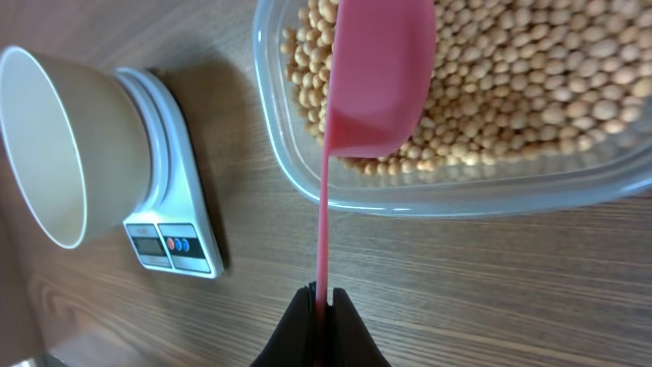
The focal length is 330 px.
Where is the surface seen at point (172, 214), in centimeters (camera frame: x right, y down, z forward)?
(-14.9, 3.1, 32.7)

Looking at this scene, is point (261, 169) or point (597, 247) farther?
point (261, 169)

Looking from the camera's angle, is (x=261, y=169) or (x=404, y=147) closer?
(x=404, y=147)

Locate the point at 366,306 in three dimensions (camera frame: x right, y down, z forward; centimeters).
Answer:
(3.3, 9.2, 24.7)

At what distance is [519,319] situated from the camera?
188 millimetres

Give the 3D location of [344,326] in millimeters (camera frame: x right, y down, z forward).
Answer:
(5, 30, 69)

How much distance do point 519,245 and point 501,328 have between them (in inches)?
2.15

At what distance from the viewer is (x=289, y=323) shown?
70 mm

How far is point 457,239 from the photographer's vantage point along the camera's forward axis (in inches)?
7.81

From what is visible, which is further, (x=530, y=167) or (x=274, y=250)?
(x=274, y=250)

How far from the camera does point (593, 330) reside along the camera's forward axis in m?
0.169

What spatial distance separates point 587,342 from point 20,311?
117.9 cm

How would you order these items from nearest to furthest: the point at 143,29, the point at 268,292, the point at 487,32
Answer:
the point at 487,32, the point at 268,292, the point at 143,29

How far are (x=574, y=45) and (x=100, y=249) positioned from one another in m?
0.609

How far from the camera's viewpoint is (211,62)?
0.284m

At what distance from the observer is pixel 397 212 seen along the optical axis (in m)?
0.137

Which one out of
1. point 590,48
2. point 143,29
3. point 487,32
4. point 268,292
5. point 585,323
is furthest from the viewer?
point 143,29

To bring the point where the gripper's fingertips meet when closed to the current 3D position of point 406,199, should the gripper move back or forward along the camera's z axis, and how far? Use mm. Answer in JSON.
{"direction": "forward", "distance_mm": 43}

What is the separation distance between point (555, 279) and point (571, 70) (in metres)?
0.109

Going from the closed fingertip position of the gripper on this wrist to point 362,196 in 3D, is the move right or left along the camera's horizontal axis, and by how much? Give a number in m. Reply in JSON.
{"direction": "right", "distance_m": 0.018}

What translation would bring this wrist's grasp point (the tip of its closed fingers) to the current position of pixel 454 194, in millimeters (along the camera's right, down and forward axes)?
(52, -30, 35)

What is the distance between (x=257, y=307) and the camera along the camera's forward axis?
0.322 meters

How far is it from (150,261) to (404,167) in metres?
0.350

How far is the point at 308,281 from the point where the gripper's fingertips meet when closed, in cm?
18.8

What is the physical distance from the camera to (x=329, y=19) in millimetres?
158

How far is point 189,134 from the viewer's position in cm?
32.1

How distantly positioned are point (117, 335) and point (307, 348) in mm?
643
